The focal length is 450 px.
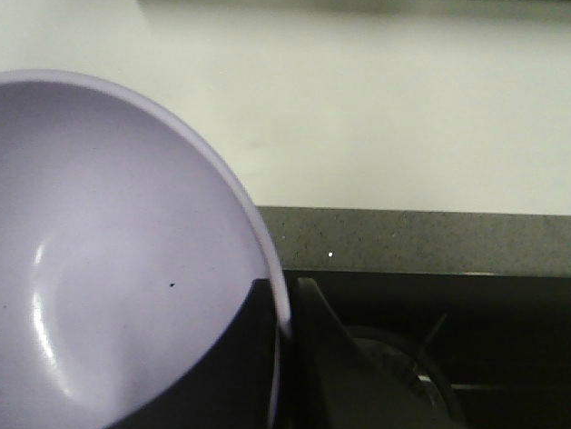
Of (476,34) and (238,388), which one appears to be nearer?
(238,388)

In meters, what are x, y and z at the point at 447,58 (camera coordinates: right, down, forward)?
(0.162, -0.156, 0.451)

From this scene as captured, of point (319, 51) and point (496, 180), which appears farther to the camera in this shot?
point (496, 180)

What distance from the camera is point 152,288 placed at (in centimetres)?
15.3

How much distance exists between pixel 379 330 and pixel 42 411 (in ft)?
1.229

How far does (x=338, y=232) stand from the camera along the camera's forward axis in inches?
22.77

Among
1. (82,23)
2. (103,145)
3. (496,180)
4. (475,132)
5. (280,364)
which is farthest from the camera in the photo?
(496,180)

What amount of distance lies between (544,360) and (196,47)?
472mm

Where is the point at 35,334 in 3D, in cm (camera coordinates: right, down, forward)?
(-8.5, 4.1, 15.9)

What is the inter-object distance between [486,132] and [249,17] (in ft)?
0.956

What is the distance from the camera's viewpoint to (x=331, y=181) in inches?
22.66

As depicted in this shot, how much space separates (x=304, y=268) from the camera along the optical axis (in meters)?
0.540

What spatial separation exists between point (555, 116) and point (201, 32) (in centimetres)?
38.8

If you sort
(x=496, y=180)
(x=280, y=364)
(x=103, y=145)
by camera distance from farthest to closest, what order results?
(x=496, y=180), (x=103, y=145), (x=280, y=364)

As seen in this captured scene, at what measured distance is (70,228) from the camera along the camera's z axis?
156mm

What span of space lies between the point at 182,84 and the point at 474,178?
0.366 metres

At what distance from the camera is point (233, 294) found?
145 mm

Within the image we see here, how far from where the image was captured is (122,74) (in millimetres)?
471

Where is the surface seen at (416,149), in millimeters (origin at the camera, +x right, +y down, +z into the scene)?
(155, -77, 534)

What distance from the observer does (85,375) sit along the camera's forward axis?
0.518 feet

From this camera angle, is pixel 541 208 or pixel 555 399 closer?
pixel 555 399

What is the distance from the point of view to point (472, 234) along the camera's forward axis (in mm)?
580

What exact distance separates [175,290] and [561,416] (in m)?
0.443
